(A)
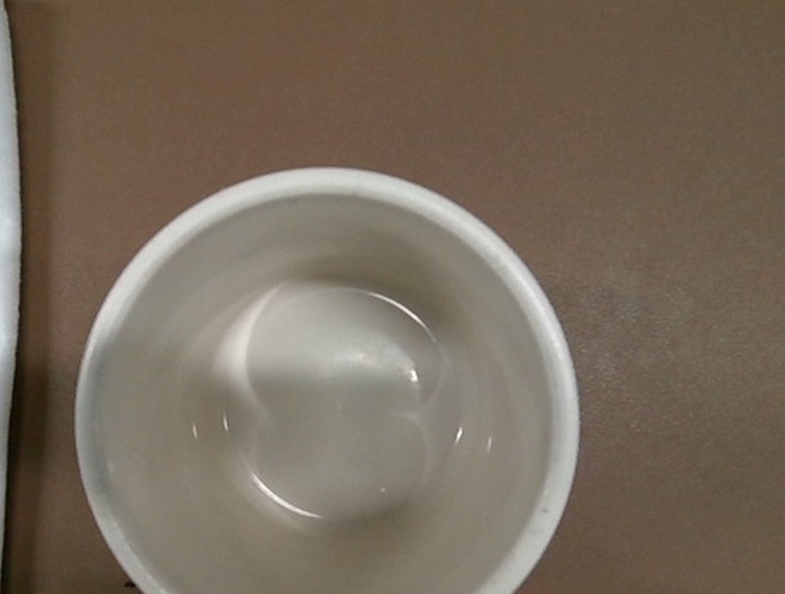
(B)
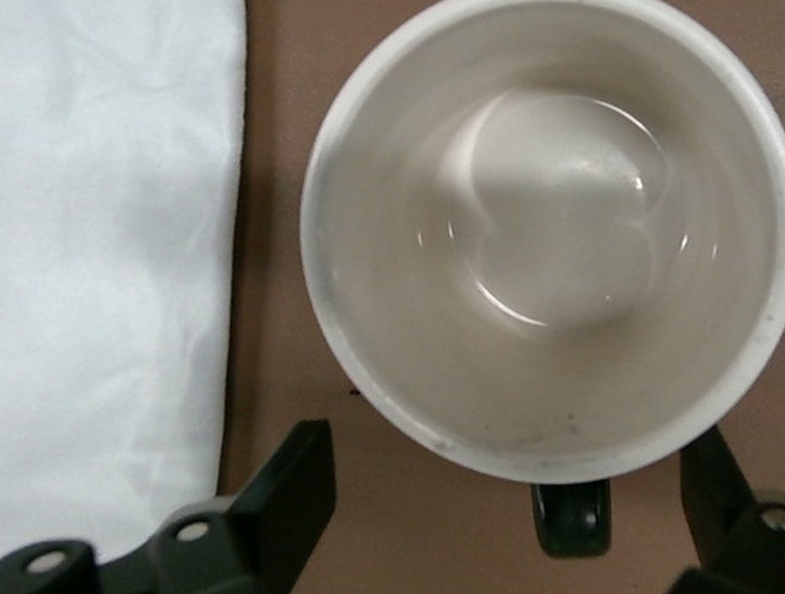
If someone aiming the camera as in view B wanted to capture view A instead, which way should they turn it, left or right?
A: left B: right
B
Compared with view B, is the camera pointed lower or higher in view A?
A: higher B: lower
A
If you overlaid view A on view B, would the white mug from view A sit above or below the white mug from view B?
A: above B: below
B
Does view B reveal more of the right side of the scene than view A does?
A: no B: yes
A
